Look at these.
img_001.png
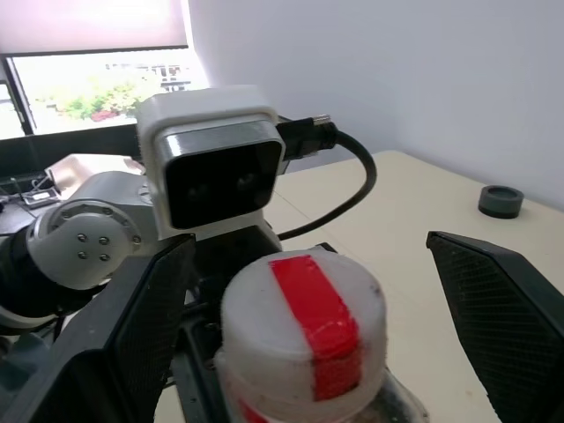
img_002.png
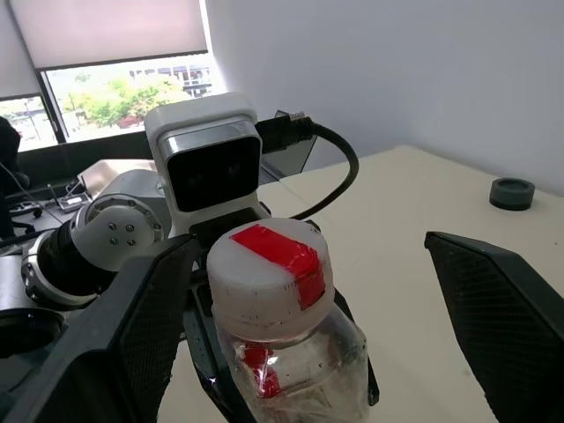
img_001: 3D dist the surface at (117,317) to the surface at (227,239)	0.089 m
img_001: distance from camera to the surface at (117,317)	0.062 m
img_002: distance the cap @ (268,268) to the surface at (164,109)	0.093 m
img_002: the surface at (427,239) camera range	0.103 m
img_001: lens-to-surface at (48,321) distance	0.248 m
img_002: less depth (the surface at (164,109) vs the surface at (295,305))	the surface at (295,305)
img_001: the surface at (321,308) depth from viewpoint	0.081 m
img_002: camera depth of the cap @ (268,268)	0.094 m
